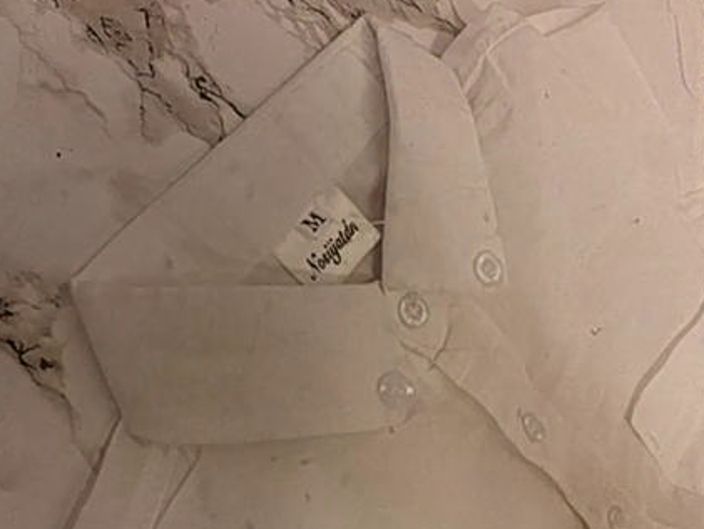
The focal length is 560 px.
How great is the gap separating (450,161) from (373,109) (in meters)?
0.035

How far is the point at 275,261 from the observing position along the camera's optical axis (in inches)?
7.02

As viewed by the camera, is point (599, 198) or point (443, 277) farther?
point (599, 198)

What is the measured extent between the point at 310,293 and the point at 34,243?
87 mm

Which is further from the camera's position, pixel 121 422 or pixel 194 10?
pixel 194 10

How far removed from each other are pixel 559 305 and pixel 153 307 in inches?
6.52

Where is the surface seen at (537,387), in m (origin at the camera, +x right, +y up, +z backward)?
(0.076, -0.050, -0.219)

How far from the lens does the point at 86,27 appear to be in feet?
0.527

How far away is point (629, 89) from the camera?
25.2 cm

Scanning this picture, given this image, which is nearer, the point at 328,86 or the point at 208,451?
the point at 208,451

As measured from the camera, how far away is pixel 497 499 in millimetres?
201

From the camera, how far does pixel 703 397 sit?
0.969ft

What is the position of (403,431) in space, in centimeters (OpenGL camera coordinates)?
(1.8, -5.7, -18.8)

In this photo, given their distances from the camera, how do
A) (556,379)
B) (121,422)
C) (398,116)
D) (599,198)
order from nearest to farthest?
(121,422) → (398,116) → (556,379) → (599,198)

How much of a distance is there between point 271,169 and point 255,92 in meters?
0.030

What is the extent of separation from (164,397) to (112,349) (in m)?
0.020

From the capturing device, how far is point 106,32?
0.164 meters

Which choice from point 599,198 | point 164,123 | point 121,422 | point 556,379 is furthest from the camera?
point 599,198

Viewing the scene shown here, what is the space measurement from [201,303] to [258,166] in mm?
50

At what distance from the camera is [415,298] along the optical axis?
0.655 feet

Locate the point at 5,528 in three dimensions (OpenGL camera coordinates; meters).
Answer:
(-0.094, -0.070, -0.121)

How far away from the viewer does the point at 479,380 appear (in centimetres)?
20.5

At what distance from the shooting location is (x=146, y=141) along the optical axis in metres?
0.165
